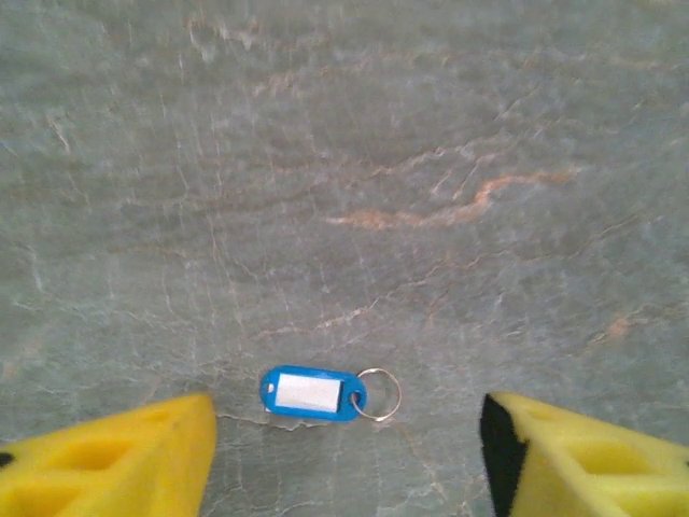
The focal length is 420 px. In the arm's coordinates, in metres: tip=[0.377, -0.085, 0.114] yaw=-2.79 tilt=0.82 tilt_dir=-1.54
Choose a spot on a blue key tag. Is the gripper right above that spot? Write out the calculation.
Blue key tag: at (310, 391)
Going straight down, the gripper lands at: (274, 407)
Offset right in the picture: about 0.015 m
Offset up in the picture: about 0.007 m
Picture right, in the arm's axes = (cos(yaw), sin(yaw)) = (cos(-2.79), sin(-2.79)) = (-0.939, -0.344)
Picture up, in the arm's axes = (-sin(yaw), cos(yaw)) = (0.344, -0.939)
Move = offset right * picture right + offset up * picture up = 0.015 * (-0.939, -0.344) + 0.007 * (0.344, -0.939) = (-0.012, -0.012) m
Goal = tip + move = (0.377, -0.085) + (-0.012, -0.012) = (0.365, -0.097) m
Distance to move = sqrt((-0.012)^2 + (-0.012)^2) = 0.017 m
Lined up (within 0.02 m)? 0.017 < 0.02, so yes
